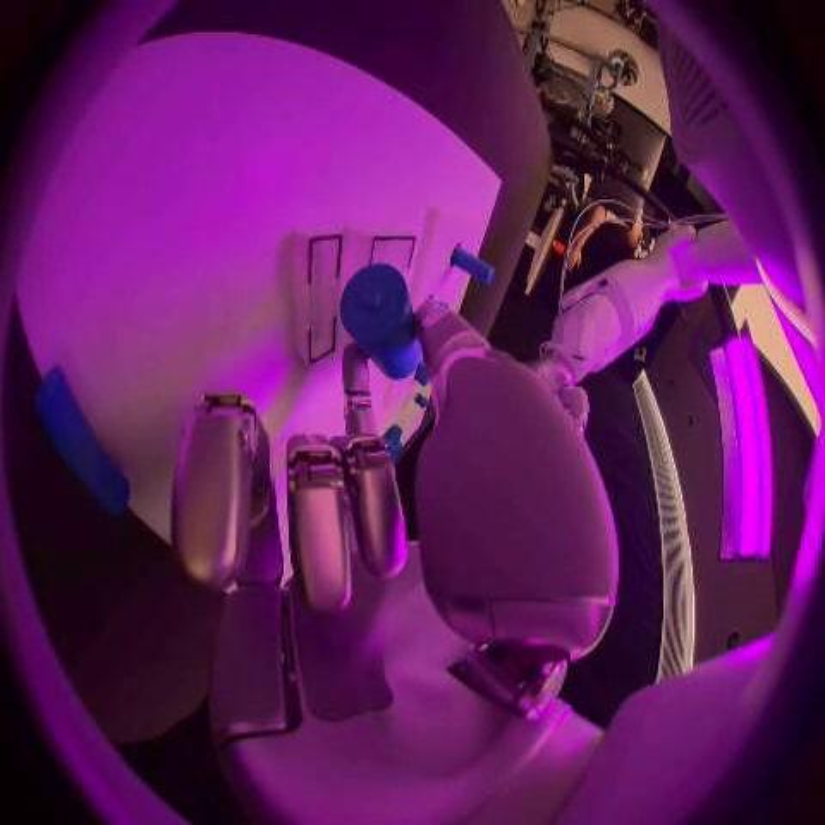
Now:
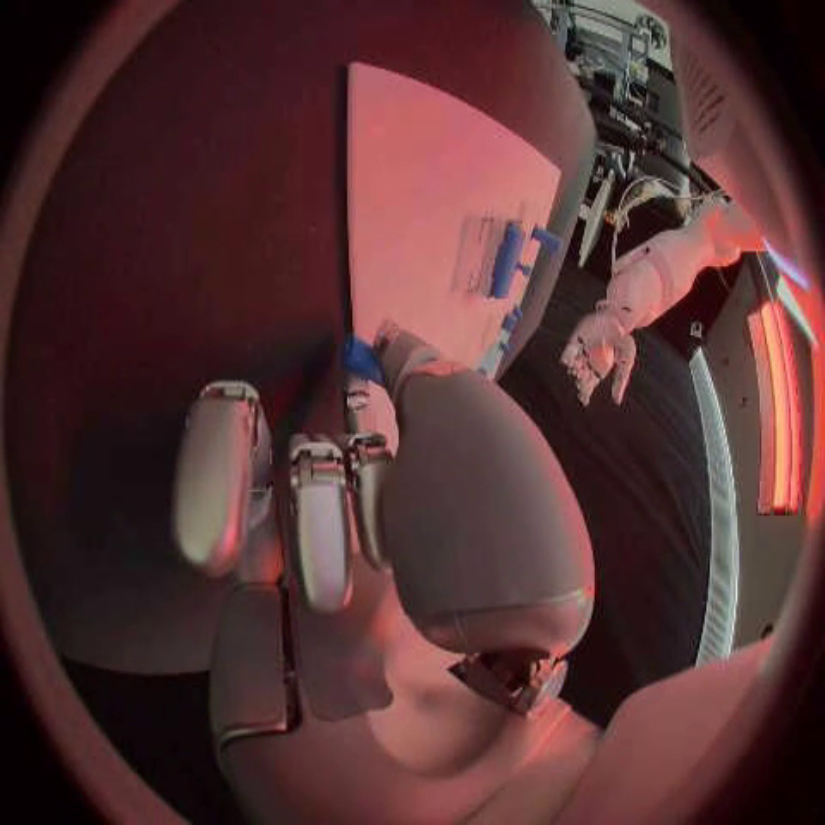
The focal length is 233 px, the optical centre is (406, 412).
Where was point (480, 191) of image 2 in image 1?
[324, 190]
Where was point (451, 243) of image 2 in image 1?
[261, 290]
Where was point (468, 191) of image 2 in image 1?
[287, 193]
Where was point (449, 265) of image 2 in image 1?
[269, 326]
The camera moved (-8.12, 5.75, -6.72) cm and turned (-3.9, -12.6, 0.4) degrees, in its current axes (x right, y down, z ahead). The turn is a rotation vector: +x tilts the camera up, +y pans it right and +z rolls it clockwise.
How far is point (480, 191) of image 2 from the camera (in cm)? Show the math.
Same point in image 1: (324, 190)
Lens distortion: too large to triangulate
Depth by eye ≈ 15.4 cm
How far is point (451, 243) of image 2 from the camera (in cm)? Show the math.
Same point in image 1: (261, 290)
Lens distortion: too large to triangulate
Depth by eye ≈ 16.5 cm
